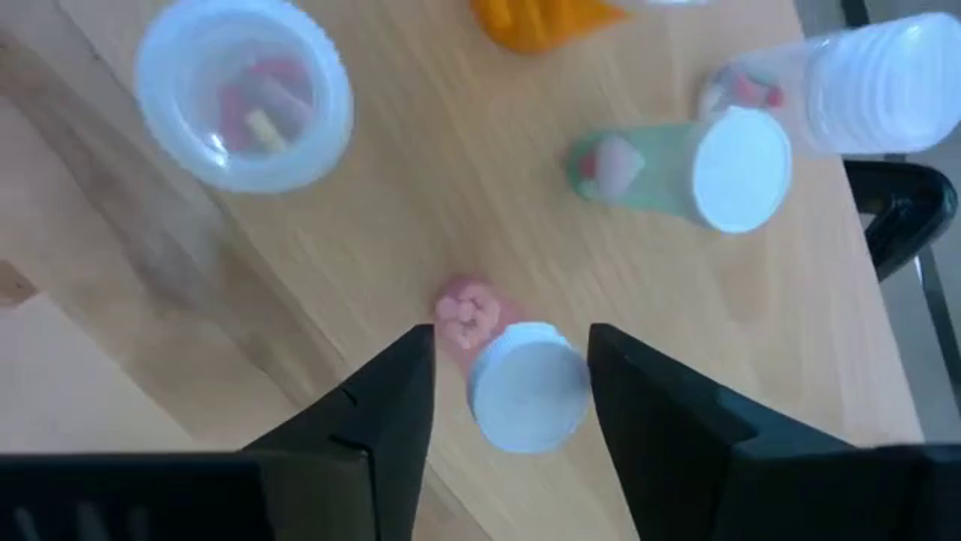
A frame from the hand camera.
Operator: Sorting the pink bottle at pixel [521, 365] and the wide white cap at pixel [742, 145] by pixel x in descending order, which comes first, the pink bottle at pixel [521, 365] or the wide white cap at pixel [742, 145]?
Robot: the wide white cap
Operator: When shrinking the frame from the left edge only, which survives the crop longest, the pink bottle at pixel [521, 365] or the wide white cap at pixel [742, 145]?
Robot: the wide white cap
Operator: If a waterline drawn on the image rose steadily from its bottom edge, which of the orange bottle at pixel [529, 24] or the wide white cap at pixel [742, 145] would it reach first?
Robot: the wide white cap
